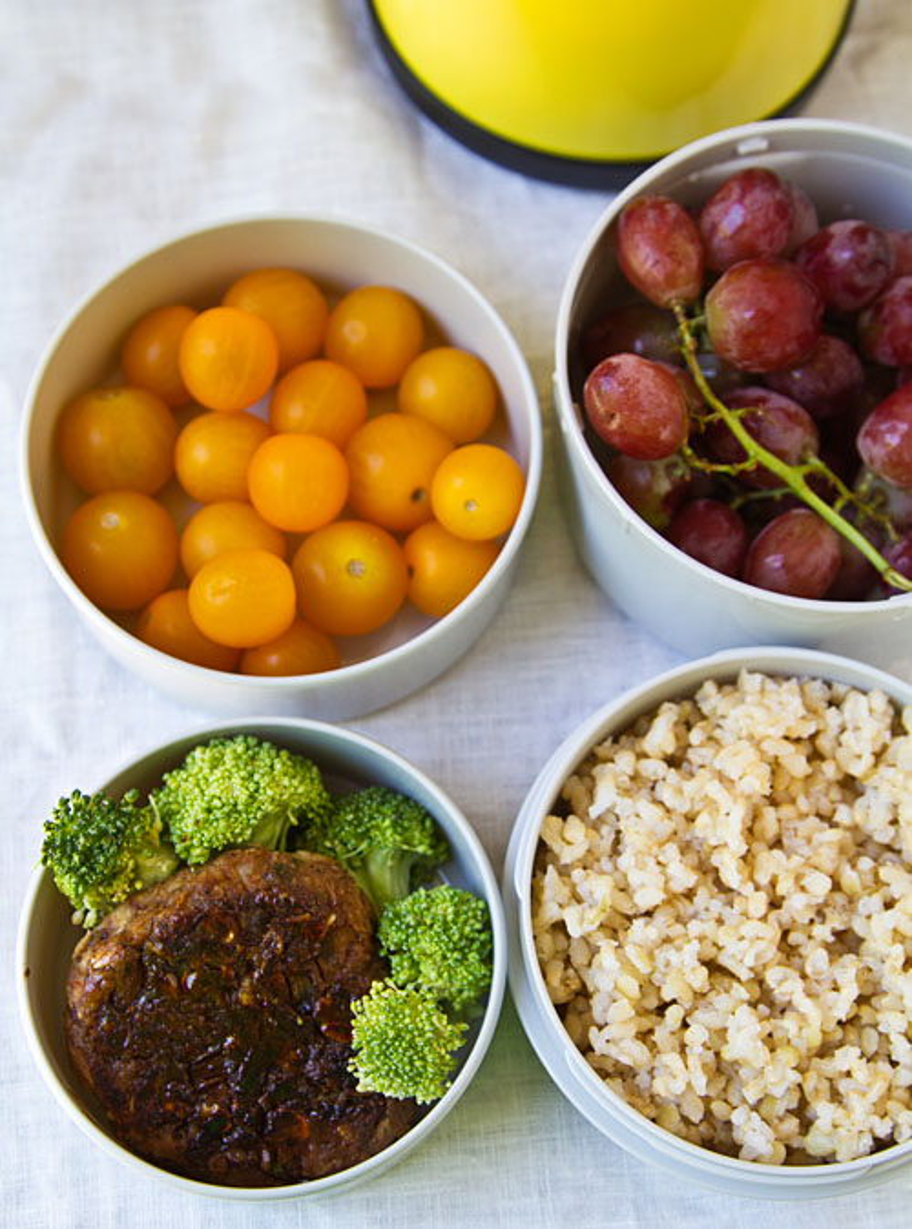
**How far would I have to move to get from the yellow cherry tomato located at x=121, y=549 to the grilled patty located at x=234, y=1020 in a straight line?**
approx 11.1 centimetres

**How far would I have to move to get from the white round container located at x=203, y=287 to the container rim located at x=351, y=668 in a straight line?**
approx 11.0 centimetres

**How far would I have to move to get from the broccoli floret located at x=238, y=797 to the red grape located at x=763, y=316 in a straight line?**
approx 15.1 centimetres

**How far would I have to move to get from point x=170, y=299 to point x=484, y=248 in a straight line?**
approx 8.1 centimetres

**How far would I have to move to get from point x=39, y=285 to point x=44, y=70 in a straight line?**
approx 5.9 centimetres

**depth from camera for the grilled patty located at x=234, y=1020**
It's about 42.5 centimetres away.

